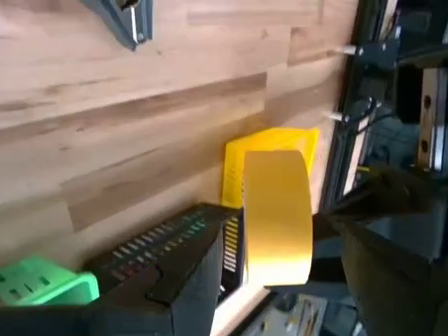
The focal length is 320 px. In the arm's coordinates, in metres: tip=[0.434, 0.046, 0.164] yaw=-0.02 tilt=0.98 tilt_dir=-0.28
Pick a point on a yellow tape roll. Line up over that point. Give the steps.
Yellow tape roll: pixel (277, 197)
Where the gripper would land: (241, 214)
Error right in the image: about 0.014 m
Error up in the image: about 0.002 m
Image right, in the arm's axes = (cos(yaw), sin(yaw)) = (cos(-0.02), sin(-0.02)) = (1.000, -0.020)
Image up, in the arm's axes = (-sin(yaw), cos(yaw)) = (0.020, 1.000)
Move = error right * image right + error up * image up = 0.014 * (1.000, -0.020) + 0.002 * (0.020, 1.000) = (0.014, 0.002) m
Target = tip + move = (0.434, 0.046) + (0.014, 0.002) = (0.448, 0.048) m
Distance to move = sqrt(0.014^2 + 0.002^2) = 0.014 m
Lined up to begin with (within 0.02 m)? 0.014 < 0.02, so yes
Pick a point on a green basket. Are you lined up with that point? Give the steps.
Green basket: pixel (30, 282)
Where the gripper would land: (241, 214)
Error right in the image: about -0.046 m
Error up in the image: about -0.079 m
Image right, in the arm's axes = (cos(yaw), sin(yaw)) = (cos(-0.02), sin(-0.02)) = (1.000, -0.020)
Image up, in the arm's axes = (-sin(yaw), cos(yaw)) = (0.020, 1.000)
Move = error right * image right + error up * image up = -0.046 * (1.000, -0.020) + (-0.079) * (0.020, 1.000) = (-0.048, -0.078) m
Target = tip + move = (0.434, 0.046) + (-0.048, -0.078) = (0.386, -0.032) m
Distance to move = sqrt((-0.048)^2 + (-0.078)^2) = 0.092 m
Lined up (within 0.02 m)? 0.092 >= 0.02, so no
